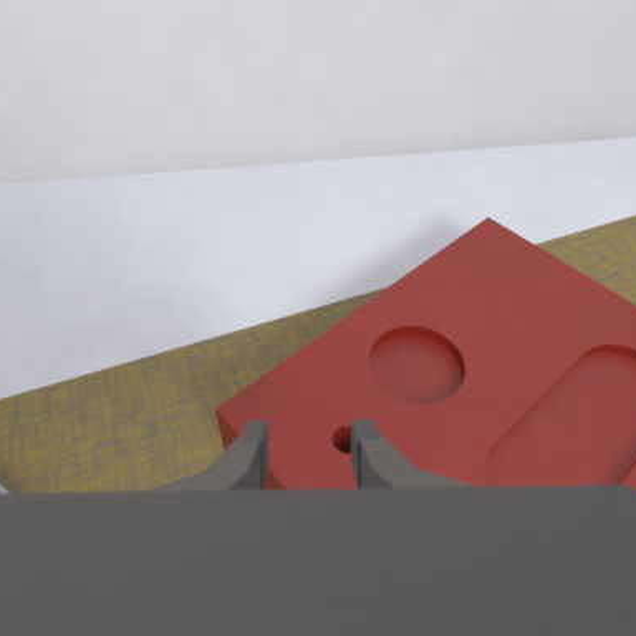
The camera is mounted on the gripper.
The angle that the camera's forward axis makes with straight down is 40°.
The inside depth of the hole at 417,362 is 0.7 centimetres.
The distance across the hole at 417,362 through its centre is 4.6 centimetres.
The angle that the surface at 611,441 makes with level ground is 0°.
